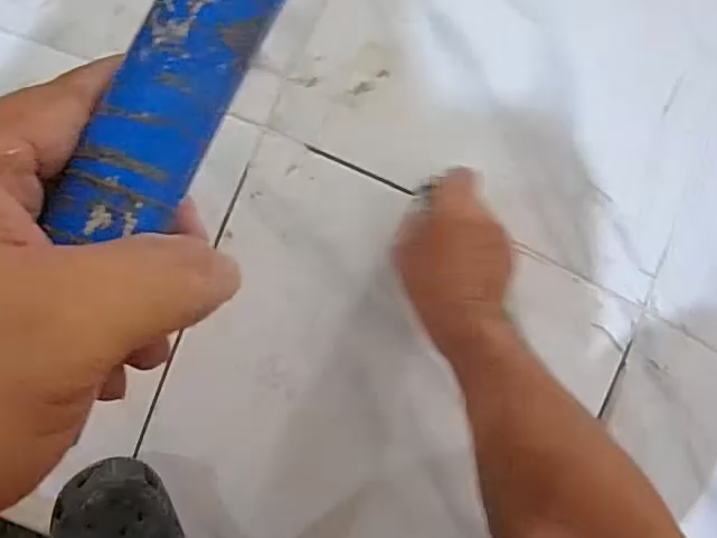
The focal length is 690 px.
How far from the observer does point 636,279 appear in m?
0.642

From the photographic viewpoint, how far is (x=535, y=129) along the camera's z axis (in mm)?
615

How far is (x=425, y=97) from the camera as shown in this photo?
0.587 meters

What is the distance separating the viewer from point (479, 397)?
403 millimetres

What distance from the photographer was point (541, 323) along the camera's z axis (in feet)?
2.051

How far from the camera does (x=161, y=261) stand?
5.95 inches

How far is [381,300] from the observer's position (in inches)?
23.01

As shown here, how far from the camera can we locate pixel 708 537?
0.691 meters
